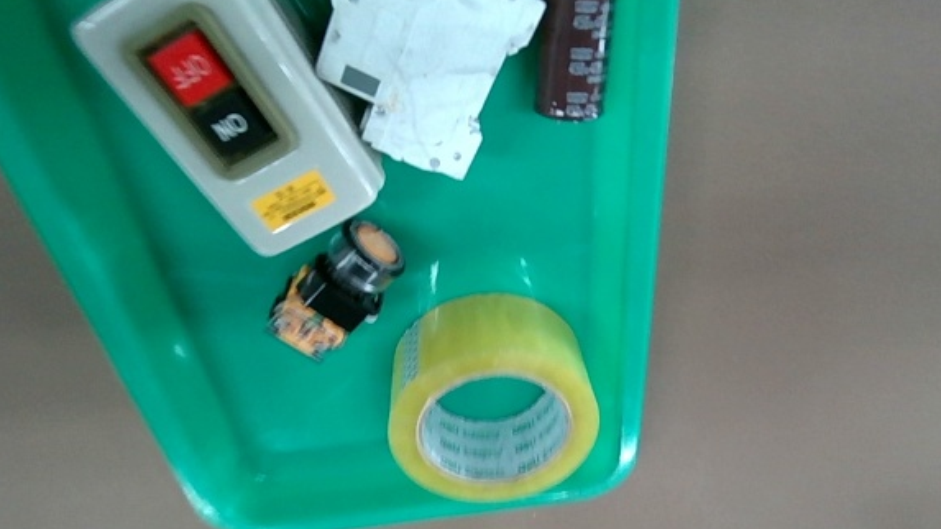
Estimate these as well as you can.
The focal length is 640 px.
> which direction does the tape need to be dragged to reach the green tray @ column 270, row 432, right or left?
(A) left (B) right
(A)
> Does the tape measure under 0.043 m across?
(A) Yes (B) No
(B)
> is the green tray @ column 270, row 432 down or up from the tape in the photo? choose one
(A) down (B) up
(A)
